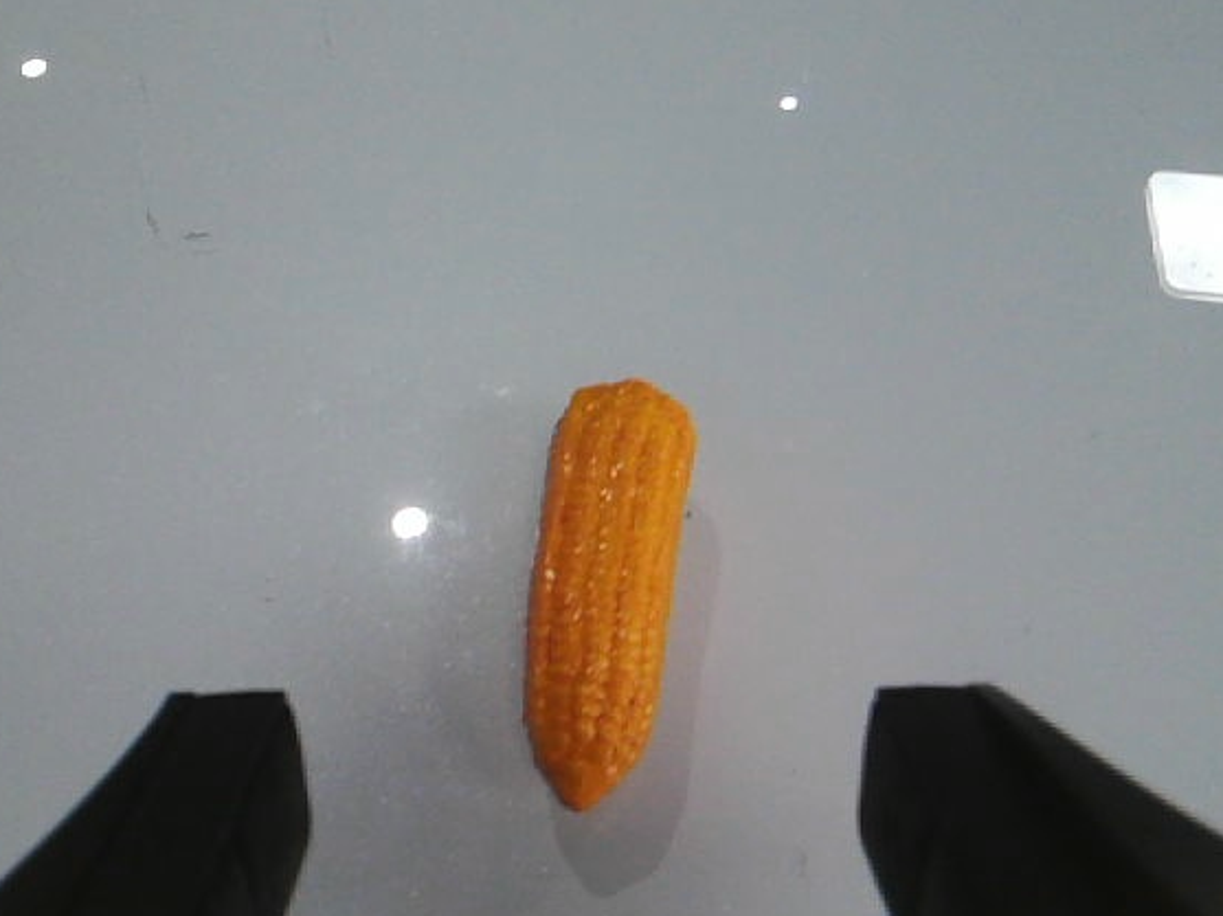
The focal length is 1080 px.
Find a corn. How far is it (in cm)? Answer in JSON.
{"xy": [624, 438], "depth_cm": 32.9}
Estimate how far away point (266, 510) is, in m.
0.37
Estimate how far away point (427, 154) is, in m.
0.47
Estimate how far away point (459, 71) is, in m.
0.50
